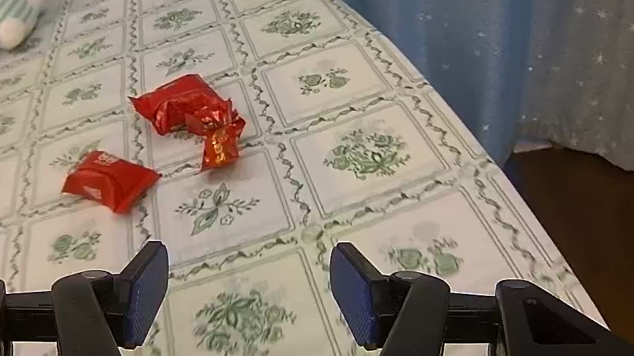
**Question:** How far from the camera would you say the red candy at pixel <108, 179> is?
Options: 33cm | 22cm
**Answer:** 33cm

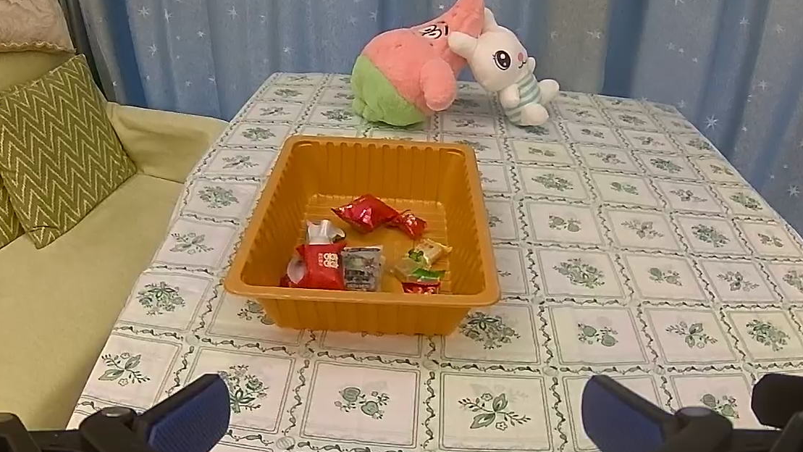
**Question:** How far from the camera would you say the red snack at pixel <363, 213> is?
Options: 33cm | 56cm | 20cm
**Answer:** 56cm

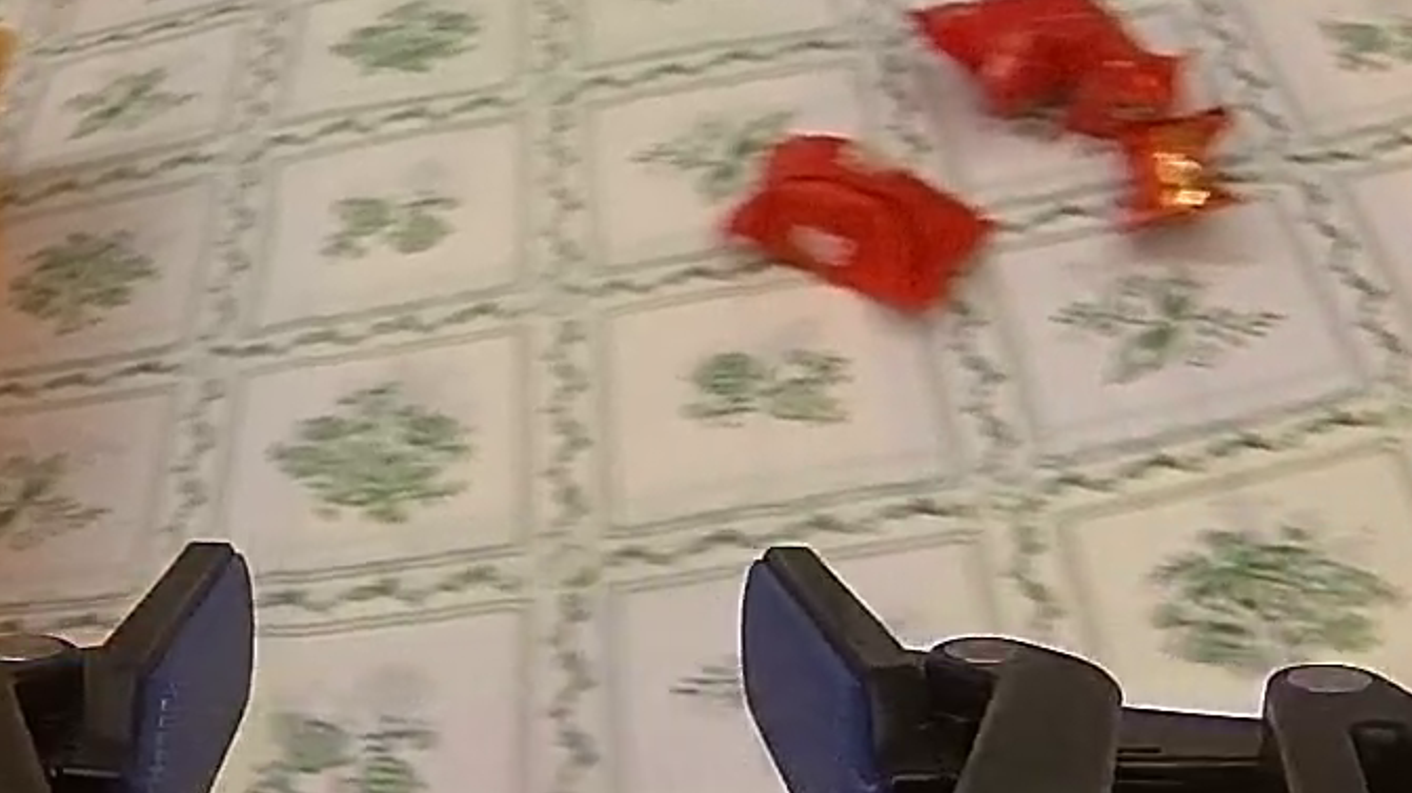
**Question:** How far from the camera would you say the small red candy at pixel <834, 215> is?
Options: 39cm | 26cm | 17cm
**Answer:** 39cm

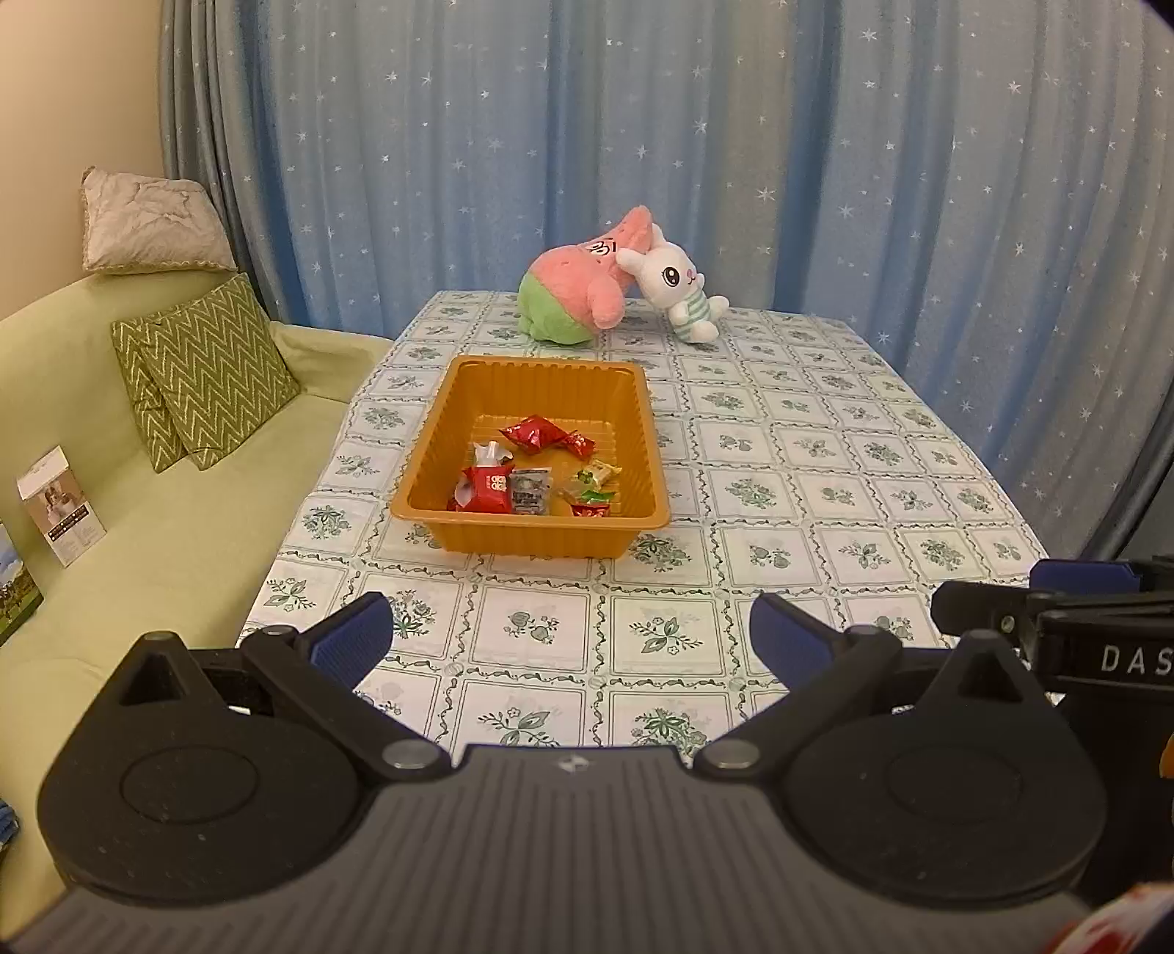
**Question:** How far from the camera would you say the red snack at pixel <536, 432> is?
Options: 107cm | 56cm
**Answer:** 56cm

